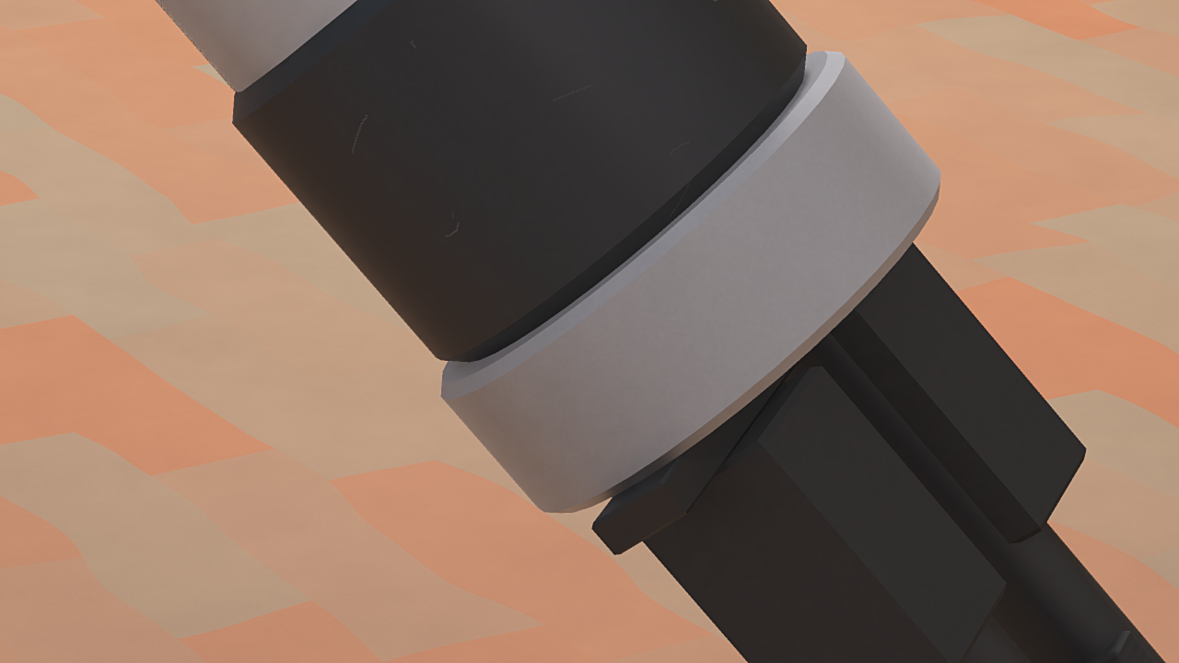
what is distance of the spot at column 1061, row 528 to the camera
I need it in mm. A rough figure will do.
It's 1115 mm away.
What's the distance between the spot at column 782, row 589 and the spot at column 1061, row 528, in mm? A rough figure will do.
Around 585 mm, point to point.
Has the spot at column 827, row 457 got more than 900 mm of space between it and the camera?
no
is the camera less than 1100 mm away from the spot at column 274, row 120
yes
